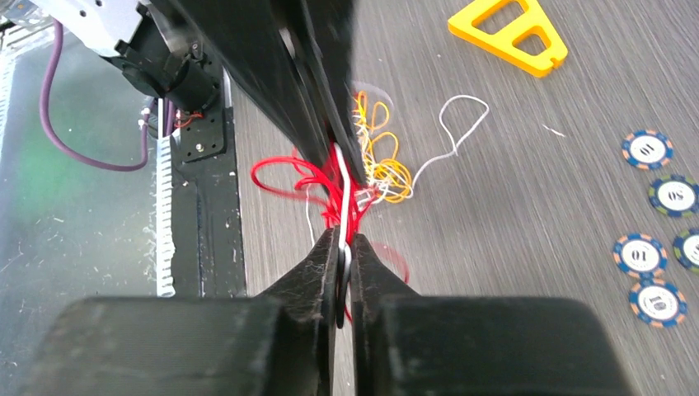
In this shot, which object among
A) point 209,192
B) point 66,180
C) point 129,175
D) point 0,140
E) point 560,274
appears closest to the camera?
point 560,274

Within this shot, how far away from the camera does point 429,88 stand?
1.394 feet

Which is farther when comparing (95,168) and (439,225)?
(95,168)

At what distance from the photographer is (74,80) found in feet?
2.048

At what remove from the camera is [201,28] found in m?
0.094

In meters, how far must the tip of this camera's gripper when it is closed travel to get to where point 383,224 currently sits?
0.250

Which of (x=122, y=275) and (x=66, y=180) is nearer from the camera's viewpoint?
(x=122, y=275)

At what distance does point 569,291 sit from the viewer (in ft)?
1.074

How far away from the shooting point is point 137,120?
0.551 m

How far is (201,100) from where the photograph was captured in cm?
49.2

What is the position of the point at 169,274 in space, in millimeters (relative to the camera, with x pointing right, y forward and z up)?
(-234, 455, -96)

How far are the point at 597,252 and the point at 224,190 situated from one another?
424mm

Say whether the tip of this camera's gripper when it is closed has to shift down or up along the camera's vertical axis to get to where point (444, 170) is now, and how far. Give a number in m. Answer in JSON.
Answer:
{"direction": "up", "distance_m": 0.049}

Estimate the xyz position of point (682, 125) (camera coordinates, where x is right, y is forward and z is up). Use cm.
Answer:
(31.6, 33.8, 7.0)

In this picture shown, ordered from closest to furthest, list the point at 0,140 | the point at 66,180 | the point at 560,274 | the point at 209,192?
the point at 560,274 → the point at 209,192 → the point at 66,180 → the point at 0,140

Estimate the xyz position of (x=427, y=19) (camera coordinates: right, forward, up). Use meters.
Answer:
(0.097, 0.451, 0.229)

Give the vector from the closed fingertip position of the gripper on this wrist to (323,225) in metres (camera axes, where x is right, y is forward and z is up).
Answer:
(-0.030, 0.268, -0.014)

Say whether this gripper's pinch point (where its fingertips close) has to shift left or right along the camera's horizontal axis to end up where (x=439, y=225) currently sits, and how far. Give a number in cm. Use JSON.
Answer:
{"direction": "right", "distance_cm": 9.7}

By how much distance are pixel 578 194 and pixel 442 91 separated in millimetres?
183

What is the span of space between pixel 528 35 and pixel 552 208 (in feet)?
0.668

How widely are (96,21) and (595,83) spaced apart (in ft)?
1.685

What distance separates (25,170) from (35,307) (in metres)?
0.243

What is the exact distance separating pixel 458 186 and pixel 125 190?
46.5cm

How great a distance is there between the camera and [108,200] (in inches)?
20.50

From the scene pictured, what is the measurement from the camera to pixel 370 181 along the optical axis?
0.411 m

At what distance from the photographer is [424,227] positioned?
382 millimetres

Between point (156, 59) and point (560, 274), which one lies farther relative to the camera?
point (156, 59)
